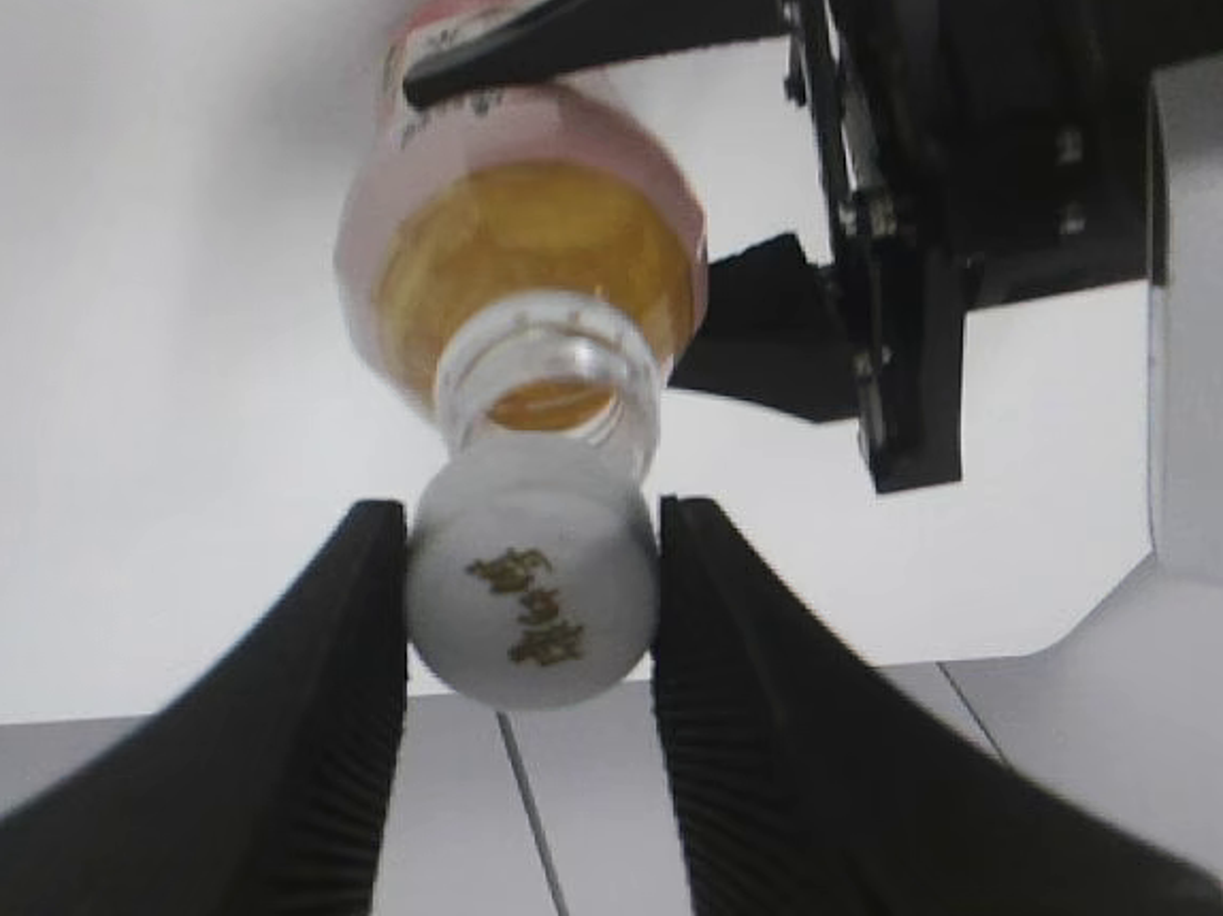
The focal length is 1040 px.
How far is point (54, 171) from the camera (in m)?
0.30
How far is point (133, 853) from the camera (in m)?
0.06
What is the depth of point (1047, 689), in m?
0.72
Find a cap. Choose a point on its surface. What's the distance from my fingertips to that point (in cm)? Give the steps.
Where the fingertips would meet: pixel (535, 585), depth ≈ 12.1 cm
Cap: pixel (533, 559), depth ≈ 11.2 cm
Ahead = object depth − fingertip depth = 11.2 − 12.1 = -0.9 cm
Right of the fingertips ≈ 0.0 cm
Down from the fingertips ≈ -0.5 cm
Total distance = √(ahead² + right² + down²) = √((-0.9)² + 0.0² + (-0.5)²) = 1.0 cm
